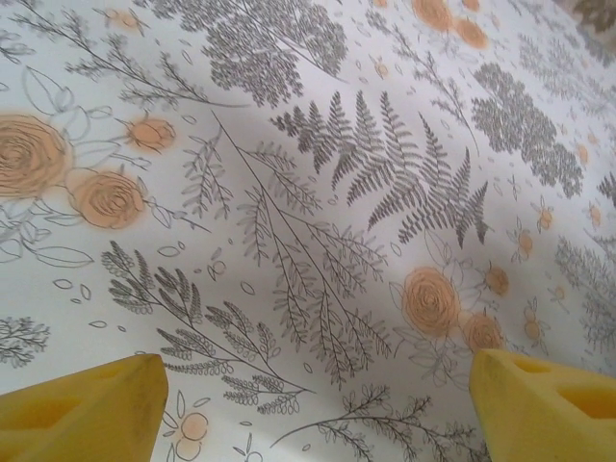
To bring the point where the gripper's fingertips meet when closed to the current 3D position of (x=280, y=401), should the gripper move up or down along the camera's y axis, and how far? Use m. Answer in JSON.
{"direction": "down", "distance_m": 0.043}

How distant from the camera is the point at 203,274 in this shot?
17.3 cm

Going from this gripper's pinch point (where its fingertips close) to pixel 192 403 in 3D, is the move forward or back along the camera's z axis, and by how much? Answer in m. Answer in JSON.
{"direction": "forward", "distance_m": 0.062}

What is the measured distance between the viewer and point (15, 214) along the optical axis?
15.2 cm

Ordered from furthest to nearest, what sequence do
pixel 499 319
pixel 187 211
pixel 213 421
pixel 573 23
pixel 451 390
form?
pixel 573 23 > pixel 499 319 > pixel 451 390 > pixel 187 211 > pixel 213 421

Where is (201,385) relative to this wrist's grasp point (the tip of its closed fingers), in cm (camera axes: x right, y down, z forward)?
(-4.9, 3.1, 6.5)

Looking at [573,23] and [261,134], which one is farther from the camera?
[573,23]

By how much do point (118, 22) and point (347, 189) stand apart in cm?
15.1

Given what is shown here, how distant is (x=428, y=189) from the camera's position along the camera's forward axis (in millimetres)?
242

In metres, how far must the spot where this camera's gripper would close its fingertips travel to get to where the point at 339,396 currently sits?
0.10

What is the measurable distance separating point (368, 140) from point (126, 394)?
20.0cm

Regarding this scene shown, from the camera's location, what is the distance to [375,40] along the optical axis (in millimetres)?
266

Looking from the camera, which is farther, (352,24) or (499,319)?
(352,24)

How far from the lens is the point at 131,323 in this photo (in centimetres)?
15.6

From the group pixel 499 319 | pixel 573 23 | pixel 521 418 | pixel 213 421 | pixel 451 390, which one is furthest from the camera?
pixel 573 23

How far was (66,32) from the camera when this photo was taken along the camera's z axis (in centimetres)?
18.2

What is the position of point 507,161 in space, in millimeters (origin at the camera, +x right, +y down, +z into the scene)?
(149, -53, 283)

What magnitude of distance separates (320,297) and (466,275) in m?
0.10

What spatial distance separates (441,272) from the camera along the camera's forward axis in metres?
0.23

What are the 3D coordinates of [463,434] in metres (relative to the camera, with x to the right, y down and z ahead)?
(0.081, 0.108, 0.198)

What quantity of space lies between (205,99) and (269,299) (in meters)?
0.11

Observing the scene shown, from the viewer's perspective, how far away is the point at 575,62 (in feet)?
1.21

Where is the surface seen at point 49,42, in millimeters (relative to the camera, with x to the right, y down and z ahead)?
(-125, -90, 178)

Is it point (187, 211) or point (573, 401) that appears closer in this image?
point (573, 401)

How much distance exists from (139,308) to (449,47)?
293 millimetres

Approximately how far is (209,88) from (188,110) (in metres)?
0.02

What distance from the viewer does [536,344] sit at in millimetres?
238
